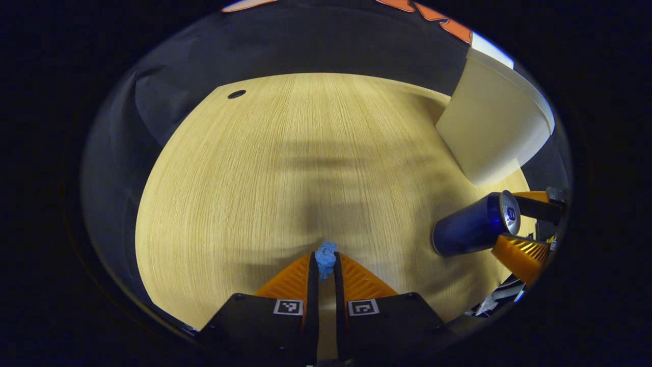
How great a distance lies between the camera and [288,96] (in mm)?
307

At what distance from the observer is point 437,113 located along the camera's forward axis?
32.5 cm

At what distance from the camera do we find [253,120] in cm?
26.5

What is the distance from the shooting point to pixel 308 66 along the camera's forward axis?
0.362m

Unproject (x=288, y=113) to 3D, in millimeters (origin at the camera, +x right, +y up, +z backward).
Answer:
(-69, 158, -274)

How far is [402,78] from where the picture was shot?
0.398 m

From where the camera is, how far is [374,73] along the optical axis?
1.285 ft

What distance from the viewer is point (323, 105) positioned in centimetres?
28.9

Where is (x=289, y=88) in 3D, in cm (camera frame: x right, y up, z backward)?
(-8.5, 27.2, -32.4)

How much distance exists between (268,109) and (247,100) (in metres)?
0.089

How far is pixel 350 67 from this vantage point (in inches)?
14.55

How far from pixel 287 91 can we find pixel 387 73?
34.9 cm

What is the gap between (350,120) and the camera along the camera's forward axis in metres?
0.270

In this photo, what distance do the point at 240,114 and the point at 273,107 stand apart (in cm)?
7.4

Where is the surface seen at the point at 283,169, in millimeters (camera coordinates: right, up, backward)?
(-55, 26, -213)

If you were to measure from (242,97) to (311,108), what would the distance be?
20.0 cm
